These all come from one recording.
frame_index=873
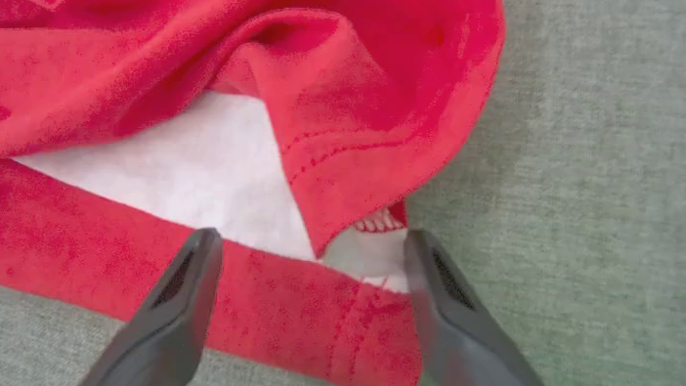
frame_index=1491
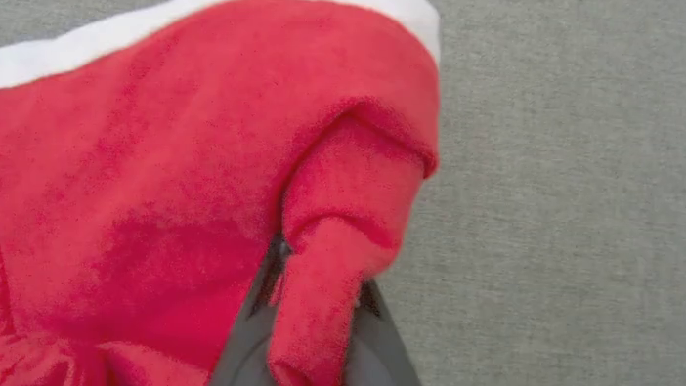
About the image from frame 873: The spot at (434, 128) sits 10.7 cm from the camera.
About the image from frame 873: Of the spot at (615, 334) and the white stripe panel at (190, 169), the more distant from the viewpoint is the white stripe panel at (190, 169).
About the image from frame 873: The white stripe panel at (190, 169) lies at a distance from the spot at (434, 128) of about 6.3 cm.
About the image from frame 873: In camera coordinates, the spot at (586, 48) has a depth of 11.9 cm.
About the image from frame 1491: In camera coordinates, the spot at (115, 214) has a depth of 10.8 cm.
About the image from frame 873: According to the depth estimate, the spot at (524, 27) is 12.4 cm from the camera.
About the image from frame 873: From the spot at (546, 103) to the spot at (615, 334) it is 5.4 cm.
